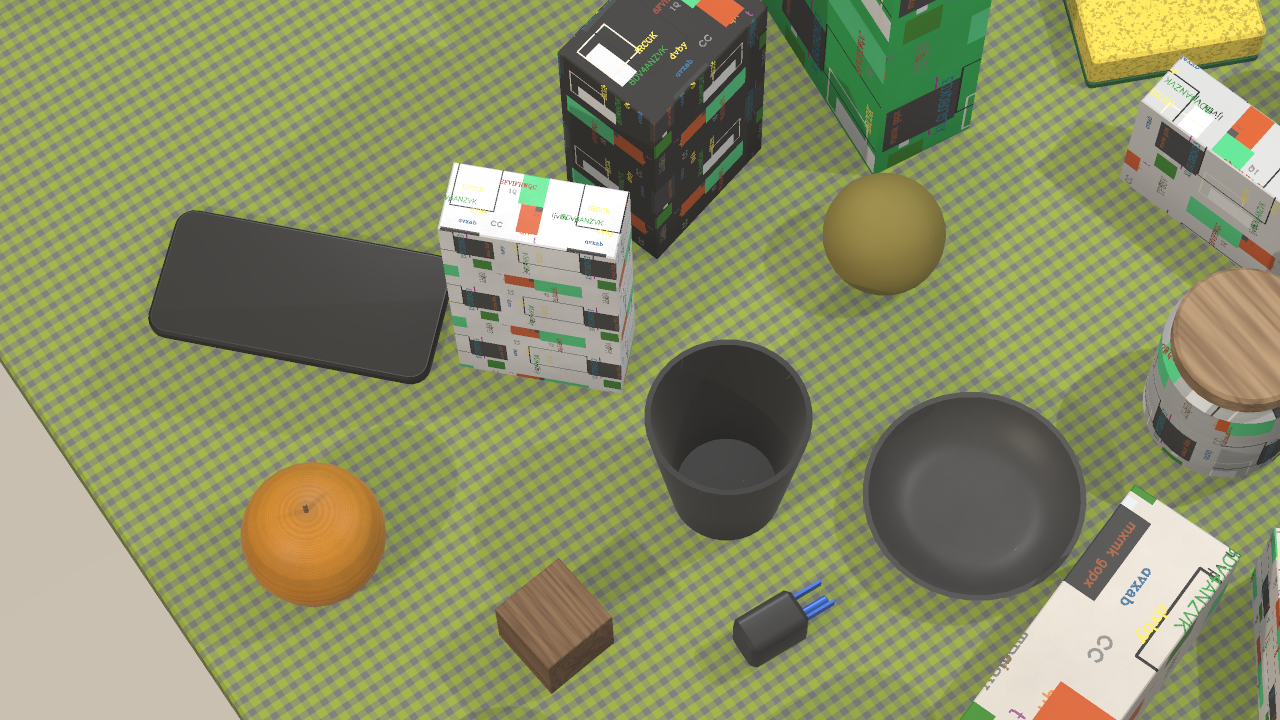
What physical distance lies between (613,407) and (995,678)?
28.0cm

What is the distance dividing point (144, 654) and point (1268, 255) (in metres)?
1.018

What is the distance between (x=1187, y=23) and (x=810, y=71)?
0.695ft

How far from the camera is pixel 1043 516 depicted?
1.694 m

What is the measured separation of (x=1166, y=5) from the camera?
70.28 inches

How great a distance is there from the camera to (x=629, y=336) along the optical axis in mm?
1717

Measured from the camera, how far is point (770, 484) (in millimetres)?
1601

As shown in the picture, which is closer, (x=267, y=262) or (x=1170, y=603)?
(x=1170, y=603)

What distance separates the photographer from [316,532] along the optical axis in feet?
5.346

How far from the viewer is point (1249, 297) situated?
5.372 feet

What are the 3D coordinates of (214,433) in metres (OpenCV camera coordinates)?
(-0.230, 0.040, 1.725)

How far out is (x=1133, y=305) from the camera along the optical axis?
5.735ft

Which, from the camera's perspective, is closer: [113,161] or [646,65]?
[646,65]

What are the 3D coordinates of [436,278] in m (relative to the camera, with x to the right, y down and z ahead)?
(-0.112, -0.045, 1.751)

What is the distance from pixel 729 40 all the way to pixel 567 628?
31.2 cm

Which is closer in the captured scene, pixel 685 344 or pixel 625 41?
pixel 625 41

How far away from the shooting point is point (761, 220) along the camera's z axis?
177.1cm
